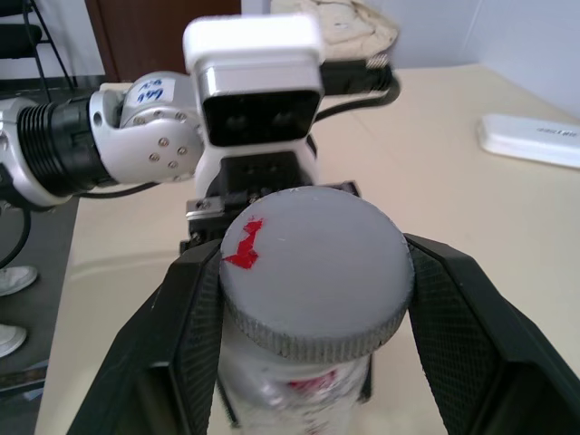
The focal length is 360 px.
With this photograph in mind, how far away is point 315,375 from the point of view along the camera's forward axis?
0.296ft

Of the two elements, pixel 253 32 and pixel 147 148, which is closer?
pixel 253 32

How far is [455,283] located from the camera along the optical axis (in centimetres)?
6.9

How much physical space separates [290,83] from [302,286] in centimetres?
6.8

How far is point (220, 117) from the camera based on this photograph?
0.411ft

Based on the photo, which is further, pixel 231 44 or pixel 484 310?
pixel 231 44

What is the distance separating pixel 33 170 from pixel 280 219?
181 millimetres

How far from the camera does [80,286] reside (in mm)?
338

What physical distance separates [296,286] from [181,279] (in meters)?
0.026

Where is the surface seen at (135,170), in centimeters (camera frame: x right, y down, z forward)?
(-9.0, -2.9, 21.7)

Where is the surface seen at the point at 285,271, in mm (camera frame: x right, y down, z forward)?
(0, 13, 87)

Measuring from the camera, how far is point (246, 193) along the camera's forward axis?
151mm

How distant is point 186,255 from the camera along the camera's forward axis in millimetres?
87

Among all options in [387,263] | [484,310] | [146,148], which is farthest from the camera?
[146,148]

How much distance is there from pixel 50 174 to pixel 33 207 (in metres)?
0.032

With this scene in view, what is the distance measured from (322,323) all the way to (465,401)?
0.030m

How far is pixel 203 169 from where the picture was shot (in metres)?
0.171

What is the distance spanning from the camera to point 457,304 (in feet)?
0.221

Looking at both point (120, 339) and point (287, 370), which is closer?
point (120, 339)

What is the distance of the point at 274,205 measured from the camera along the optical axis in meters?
0.104

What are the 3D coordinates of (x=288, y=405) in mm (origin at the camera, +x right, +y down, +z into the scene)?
(1, 53, 101)

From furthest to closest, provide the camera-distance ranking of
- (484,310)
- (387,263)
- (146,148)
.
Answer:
(146,148), (387,263), (484,310)

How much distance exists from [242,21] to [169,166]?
0.405ft
